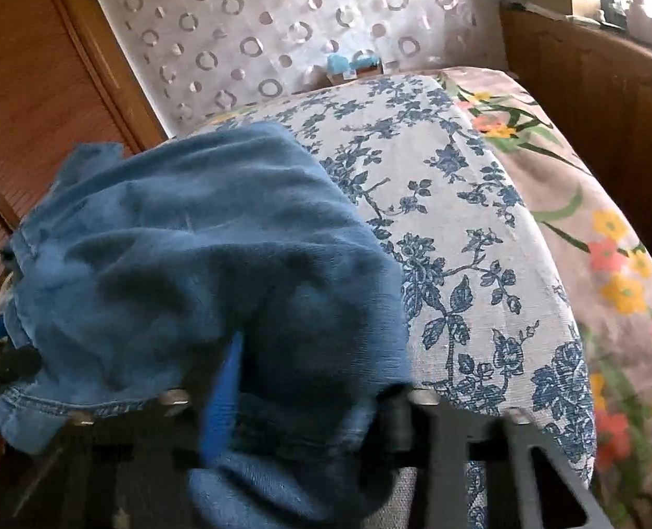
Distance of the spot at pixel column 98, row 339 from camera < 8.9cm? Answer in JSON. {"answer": false}
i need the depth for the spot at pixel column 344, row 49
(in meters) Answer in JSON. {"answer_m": 1.741}
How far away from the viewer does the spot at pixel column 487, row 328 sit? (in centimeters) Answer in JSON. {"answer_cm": 13.8}
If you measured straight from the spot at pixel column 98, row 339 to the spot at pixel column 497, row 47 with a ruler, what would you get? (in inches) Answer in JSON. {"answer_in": 90.7}
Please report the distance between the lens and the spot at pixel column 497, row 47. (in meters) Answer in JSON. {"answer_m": 1.527}
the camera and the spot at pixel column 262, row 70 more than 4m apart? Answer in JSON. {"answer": false}
